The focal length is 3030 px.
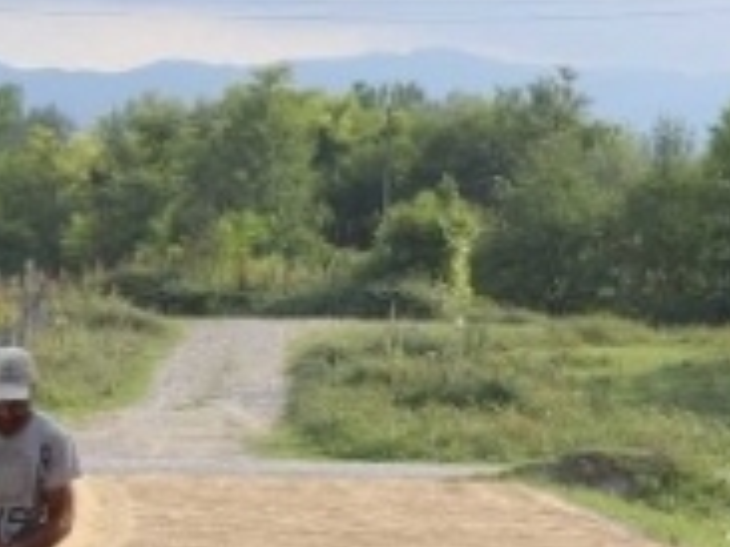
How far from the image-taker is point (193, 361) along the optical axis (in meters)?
56.0

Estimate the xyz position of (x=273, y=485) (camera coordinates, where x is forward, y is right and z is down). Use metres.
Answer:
(30.48, -0.92, 2.12)

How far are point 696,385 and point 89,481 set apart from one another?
74.0ft

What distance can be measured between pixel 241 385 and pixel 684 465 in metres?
18.3

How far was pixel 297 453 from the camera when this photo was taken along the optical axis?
36529 millimetres

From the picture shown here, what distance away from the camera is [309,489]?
3012 centimetres

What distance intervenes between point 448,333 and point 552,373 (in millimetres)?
9350

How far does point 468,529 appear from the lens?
2618cm

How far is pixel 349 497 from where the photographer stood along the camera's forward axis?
2923 centimetres

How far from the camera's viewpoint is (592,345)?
64916 millimetres

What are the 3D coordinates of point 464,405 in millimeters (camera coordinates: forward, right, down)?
(42521, 1400, 1848)

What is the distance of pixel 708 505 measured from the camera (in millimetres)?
30200

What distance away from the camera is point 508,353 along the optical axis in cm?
5515

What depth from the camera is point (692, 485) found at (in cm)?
3119

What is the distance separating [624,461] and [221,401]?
48.1 feet

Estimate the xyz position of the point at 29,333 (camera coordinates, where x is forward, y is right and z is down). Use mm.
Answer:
(52385, -5757, 1031)

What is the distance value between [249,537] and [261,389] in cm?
2334
